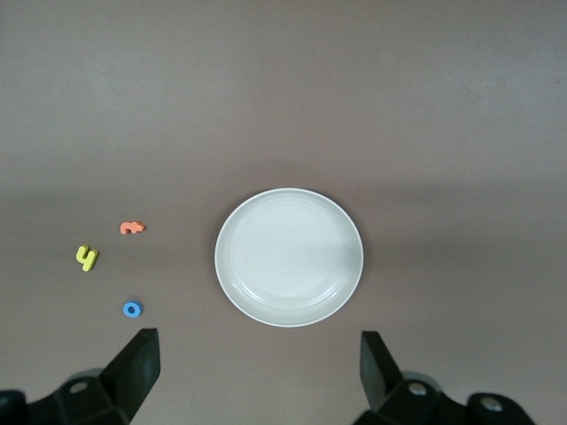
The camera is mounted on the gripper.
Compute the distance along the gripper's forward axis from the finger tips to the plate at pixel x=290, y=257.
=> about 313 millimetres
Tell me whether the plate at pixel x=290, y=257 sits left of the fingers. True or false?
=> false
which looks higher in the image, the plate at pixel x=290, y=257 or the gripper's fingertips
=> the plate at pixel x=290, y=257
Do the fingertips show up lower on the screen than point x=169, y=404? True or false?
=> false
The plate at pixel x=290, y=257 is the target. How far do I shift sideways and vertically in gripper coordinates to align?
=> 20 millimetres to the right and 37 millimetres down
